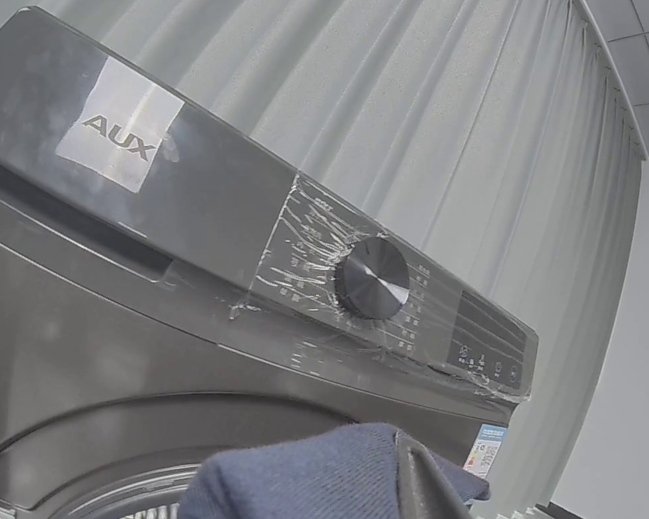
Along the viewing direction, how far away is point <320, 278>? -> Estimated at 23.4 cm.
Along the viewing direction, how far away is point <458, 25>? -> Estimated at 99.6 cm.
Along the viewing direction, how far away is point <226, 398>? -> Estimated at 22.4 cm.
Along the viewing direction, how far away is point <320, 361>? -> Estimated at 24.2 cm.
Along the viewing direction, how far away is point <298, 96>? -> Estimated at 76.9 cm.
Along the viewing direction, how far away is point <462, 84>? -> Estimated at 101.2 cm.
